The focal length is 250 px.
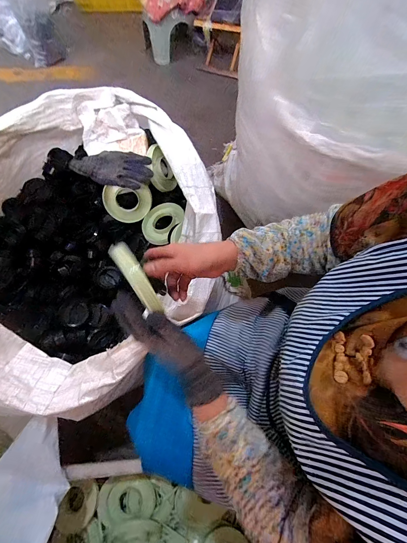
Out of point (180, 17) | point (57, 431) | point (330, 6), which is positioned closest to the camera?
point (330, 6)

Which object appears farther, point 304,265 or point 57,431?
point 57,431

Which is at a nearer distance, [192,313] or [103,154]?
[192,313]

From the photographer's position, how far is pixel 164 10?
1.652m

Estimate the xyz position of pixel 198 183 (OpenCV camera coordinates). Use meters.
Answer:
(-0.011, -0.214, 0.615)

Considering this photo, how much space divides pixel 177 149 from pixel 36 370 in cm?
59.0

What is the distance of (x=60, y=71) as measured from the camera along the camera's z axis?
1.792 meters

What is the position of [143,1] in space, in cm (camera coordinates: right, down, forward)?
(-39.2, -176.5, 165.5)

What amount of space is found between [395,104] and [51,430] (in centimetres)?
83.8

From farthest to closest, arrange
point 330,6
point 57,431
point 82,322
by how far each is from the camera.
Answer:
point 82,322, point 57,431, point 330,6

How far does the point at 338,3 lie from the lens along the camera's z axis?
32.0 centimetres

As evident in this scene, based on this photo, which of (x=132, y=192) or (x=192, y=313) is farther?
(x=132, y=192)

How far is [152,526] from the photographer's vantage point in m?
0.663

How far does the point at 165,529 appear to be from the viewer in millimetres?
713

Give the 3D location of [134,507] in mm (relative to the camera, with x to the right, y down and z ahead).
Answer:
(-188, 642, 688)

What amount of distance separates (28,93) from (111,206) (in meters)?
1.756

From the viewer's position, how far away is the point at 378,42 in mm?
304

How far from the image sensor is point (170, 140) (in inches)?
25.57

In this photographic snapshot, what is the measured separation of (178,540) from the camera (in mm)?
701

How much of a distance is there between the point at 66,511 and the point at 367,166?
3.517 ft

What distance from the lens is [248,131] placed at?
0.636 meters

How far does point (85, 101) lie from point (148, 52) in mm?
1741

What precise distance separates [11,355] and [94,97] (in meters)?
0.658
